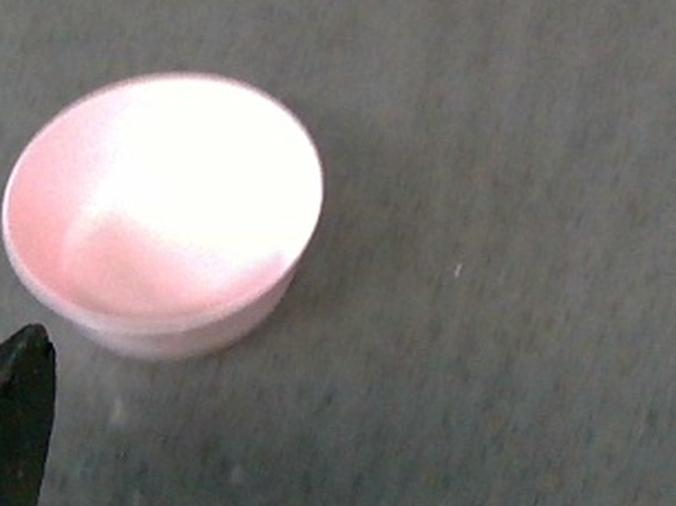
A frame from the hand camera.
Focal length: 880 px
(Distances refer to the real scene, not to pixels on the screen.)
[request] Compute the norm of the vector from pixel <381, 354> to pixel <438, 414>.
[reply] 3 cm
[request] What's the distance to pixel <438, 414> from the camera position?
[reply] 33 cm
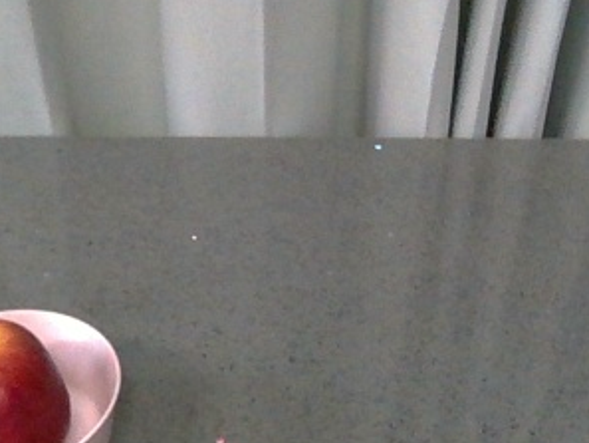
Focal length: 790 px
[request] Compute the norm of the vector from pixel <12, 291> to pixel <381, 72>.
[reply] 37 cm
[request] What's the distance to pixel <393, 432> from the camera position?
[reply] 42 cm
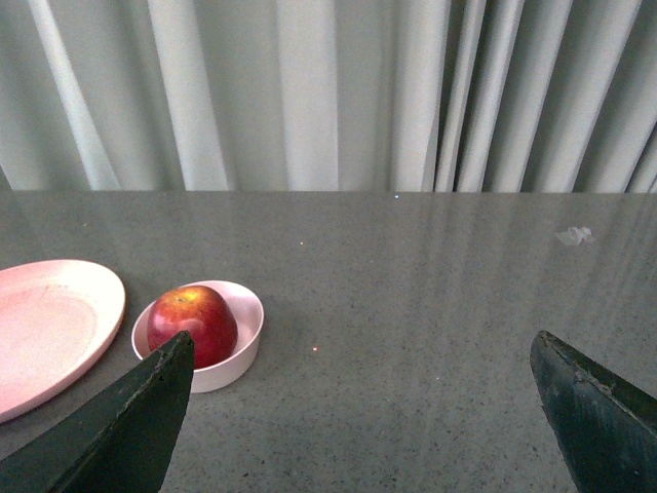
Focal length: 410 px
[request] Compute the norm of the vector from pixel <565, 365> to pixel <551, 186>.
[reply] 71 cm
[request] What's the distance to pixel <175, 105> from the camera position?
[reply] 65 cm
